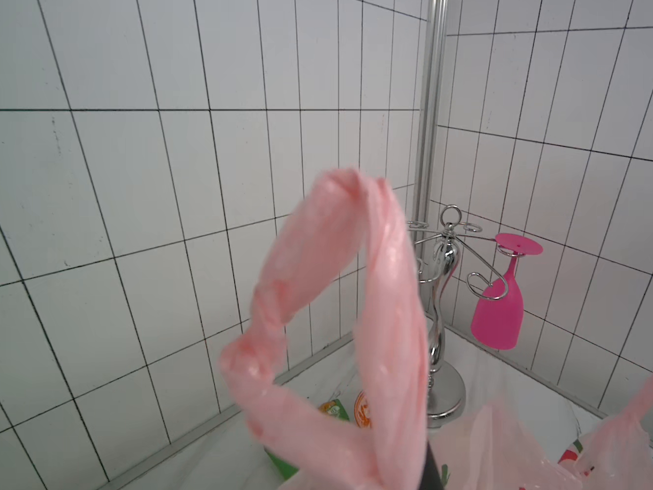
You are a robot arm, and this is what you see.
- closest between the spot at (99, 96) and the spot at (181, 180): the spot at (99, 96)
- the spot at (559, 376) z-depth: 62 cm
- camera depth of the spot at (643, 118): 42 cm
- camera-to-spot at (107, 473) distance: 55 cm
- Distance (the spot at (559, 376), the spot at (99, 96)): 86 cm
- distance from the spot at (107, 473) to the spot at (181, 180): 41 cm
- the spot at (2, 56) camera depth: 37 cm
